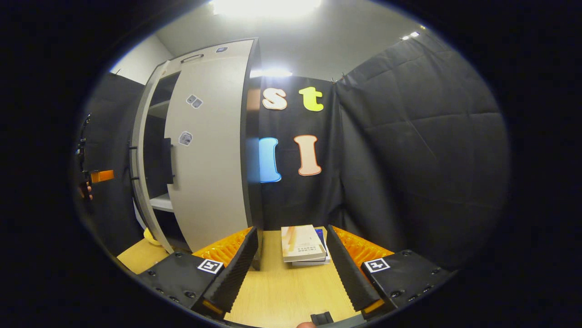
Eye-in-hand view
1. Along the viewing direction, how far away is the spot at pixel (280, 151)?
The camera is 36.8 in from the spot at pixel (280, 151).
2. I'm trying to figure out if the spot at pixel (217, 202) or the spot at pixel (279, 115) is closer to the camera. Which?
Should be the spot at pixel (217, 202).
3. If I'm looking through this camera, how far away is the spot at pixel (211, 173)?
Maybe 13.6 in.
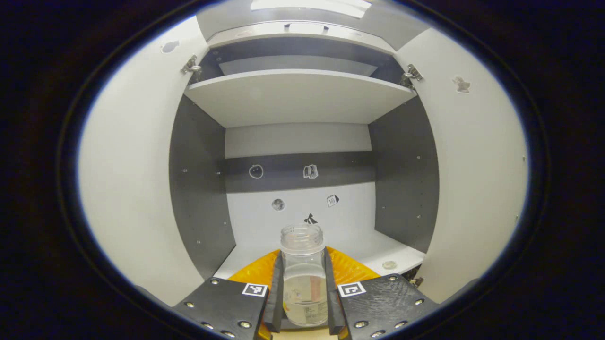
4. Along the viewing direction, how far away is the spot at pixel (235, 225)?
The camera is 17.0 in from the spot at pixel (235, 225).
5. I'm trying to figure out if the open cabinet seen at (303, 141) or the spot at pixel (218, 165) is closer to the camera. Which?
Should be the spot at pixel (218, 165).
6. If I'm looking through this camera, how far away is the white shelf seen at (359, 240)?
Maybe 17.0 in.
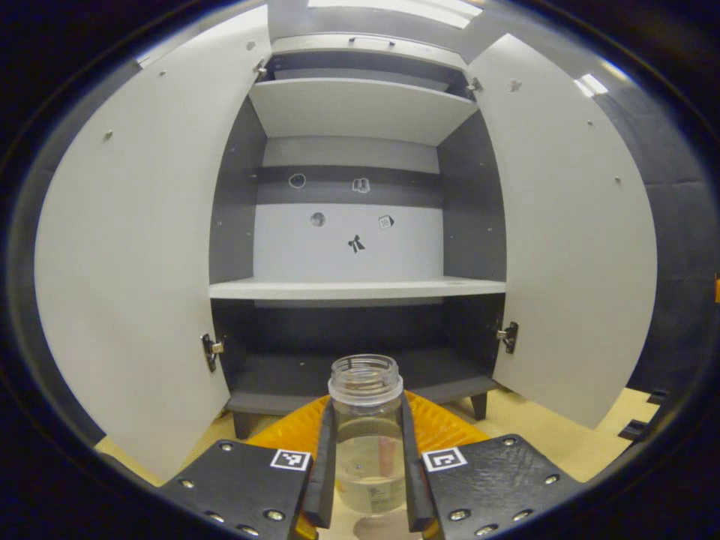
7. Along the viewing direction, how far away is the grey two-door cabinet seen at (355, 289)?
The camera is 12.5 in from the grey two-door cabinet seen at (355, 289).
8. I'm trying to figure out if the spot at pixel (405, 295) or the spot at pixel (293, 358) is closer to the camera. Which?
Should be the spot at pixel (405, 295).
9. If I'm looking through this camera, how far away is the spot at pixel (244, 429)?
Maybe 12.3 in.
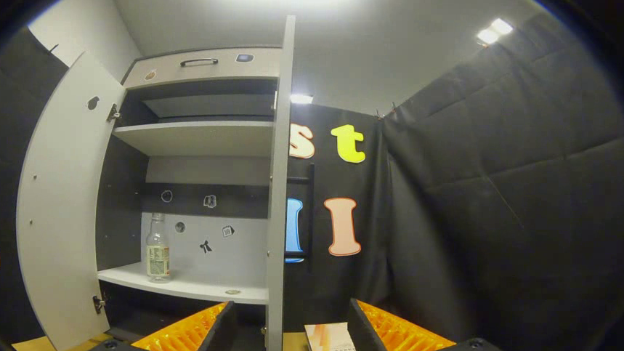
10. Along the viewing direction, how far away is the bottle seen at (158, 248)?
The camera is 17.2 in from the bottle seen at (158, 248).
11. I'm trying to figure out if the spot at pixel (126, 85) or the spot at pixel (176, 268) is closer to the camera. Which?
Should be the spot at pixel (126, 85).
12. If I'm looking through this camera, how far away is the spot at pixel (310, 321)?
Maybe 33.6 in.
